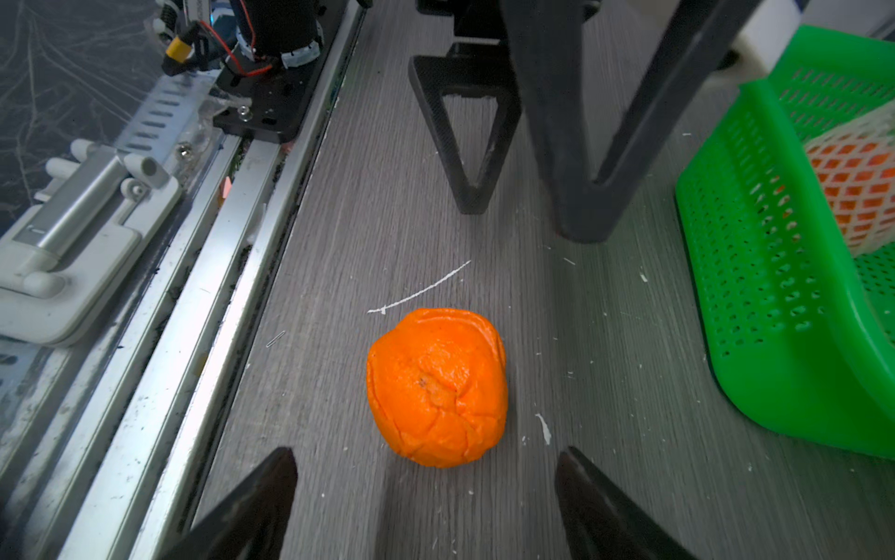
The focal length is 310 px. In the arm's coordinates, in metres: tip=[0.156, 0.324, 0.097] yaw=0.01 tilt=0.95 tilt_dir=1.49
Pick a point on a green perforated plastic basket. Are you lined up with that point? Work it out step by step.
Green perforated plastic basket: at (797, 306)
Where the gripper would land if it went straight down: (421, 461)
Error right in the image ≈ 0.179 m
Error up in the image ≈ 0.062 m
Image right, in the arm's axes = (cos(yaw), sin(yaw)) = (cos(0.01), sin(0.01)) = (1.000, 0.010)
Image up, in the arm's axes = (-sin(yaw), cos(yaw)) = (-0.010, 1.000)
Move = error right * image right + error up * image up = 0.179 * (1.000, 0.010) + 0.062 * (-0.010, 1.000) = (0.178, 0.064) m
New position = tip + move = (0.156, 0.324) + (0.178, 0.064) = (0.334, 0.388) m
Length of the move = sqrt(0.178^2 + 0.064^2) = 0.189 m
Lined up (within 0.02 m)? 0.189 >= 0.02, so no
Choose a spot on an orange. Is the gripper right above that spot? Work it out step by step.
Orange: at (436, 364)
Where the gripper would land if it went straight down: (421, 461)
Error right in the image ≈ 0.005 m
Error up in the image ≈ 0.034 m
Image right, in the arm's axes = (cos(yaw), sin(yaw)) = (cos(0.01), sin(0.01)) = (1.000, 0.010)
Image up, in the arm's axes = (-sin(yaw), cos(yaw)) = (-0.010, 1.000)
Move = error right * image right + error up * image up = 0.005 * (1.000, 0.010) + 0.034 * (-0.010, 1.000) = (0.005, 0.034) m
New position = tip + move = (0.156, 0.324) + (0.005, 0.034) = (0.161, 0.358) m
Length of the move = sqrt(0.005^2 + 0.034^2) = 0.034 m
Lined up (within 0.02 m)? 0.034 >= 0.02, so no
